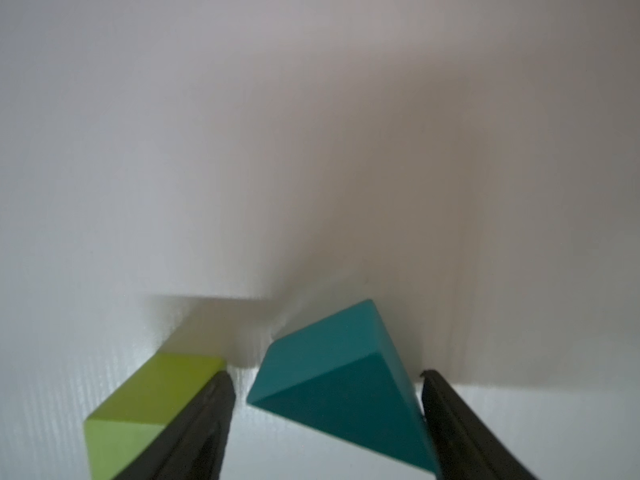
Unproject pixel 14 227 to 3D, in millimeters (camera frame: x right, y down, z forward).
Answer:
(-109, -4, 97)

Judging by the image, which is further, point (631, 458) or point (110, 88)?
point (631, 458)

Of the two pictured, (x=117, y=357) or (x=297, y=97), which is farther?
(x=117, y=357)

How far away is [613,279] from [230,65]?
14.9cm

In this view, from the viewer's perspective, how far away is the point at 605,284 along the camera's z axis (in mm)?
96

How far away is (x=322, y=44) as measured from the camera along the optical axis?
8.3 cm

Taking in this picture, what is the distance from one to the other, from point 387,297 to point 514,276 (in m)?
0.046

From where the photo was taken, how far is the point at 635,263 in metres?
0.094

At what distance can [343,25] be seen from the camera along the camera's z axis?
0.082 meters

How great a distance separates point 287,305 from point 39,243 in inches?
3.62

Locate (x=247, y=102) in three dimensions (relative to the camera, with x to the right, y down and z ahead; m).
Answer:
(-0.024, -0.042, 0.087)

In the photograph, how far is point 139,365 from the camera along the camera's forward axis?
0.358 ft

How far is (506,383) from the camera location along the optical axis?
10.6 centimetres

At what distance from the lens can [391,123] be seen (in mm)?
87

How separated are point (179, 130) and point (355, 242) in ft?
0.227

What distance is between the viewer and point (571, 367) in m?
0.104

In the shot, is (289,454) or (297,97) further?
(289,454)

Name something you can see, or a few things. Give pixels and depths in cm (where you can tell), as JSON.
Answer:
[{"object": "light green cube", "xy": [149, 399], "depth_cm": 8.7}, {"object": "teal wedge", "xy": [339, 374]}]
